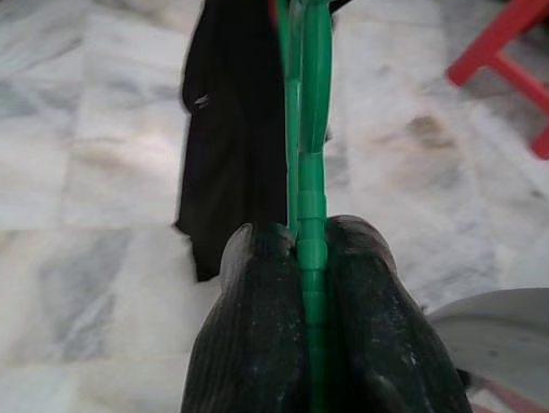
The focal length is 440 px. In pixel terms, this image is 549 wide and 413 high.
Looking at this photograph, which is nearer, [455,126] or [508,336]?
[508,336]

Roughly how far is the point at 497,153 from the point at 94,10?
102.0 cm

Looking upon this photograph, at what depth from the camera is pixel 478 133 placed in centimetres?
106.7

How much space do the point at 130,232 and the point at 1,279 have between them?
0.234 m

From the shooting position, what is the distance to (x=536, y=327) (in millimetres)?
312

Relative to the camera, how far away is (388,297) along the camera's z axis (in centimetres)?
6.3

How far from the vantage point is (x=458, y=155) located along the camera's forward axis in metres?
1.029

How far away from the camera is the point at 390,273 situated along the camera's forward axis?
0.069m

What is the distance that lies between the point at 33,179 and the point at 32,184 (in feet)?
0.038

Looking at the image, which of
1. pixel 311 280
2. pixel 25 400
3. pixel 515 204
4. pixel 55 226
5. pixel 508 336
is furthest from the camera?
pixel 515 204

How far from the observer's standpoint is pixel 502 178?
102.4cm

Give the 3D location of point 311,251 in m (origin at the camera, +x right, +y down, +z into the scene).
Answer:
(0.007, 0.008, 0.076)

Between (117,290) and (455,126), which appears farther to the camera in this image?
(455,126)

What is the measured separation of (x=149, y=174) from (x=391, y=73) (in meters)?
0.646

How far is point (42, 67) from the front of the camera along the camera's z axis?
939 millimetres

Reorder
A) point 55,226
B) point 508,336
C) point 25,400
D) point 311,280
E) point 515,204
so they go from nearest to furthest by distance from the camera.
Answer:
point 311,280 < point 508,336 < point 25,400 < point 55,226 < point 515,204

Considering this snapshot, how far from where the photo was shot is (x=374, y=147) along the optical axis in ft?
3.285

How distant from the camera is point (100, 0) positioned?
3.412 feet

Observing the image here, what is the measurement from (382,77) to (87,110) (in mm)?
695

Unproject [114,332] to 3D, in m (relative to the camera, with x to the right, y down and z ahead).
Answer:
(-0.279, 0.221, 0.754)

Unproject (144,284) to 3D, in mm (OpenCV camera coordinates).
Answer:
(-239, 144, 798)

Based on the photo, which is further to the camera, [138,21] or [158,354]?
[138,21]

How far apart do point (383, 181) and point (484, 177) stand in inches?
9.96
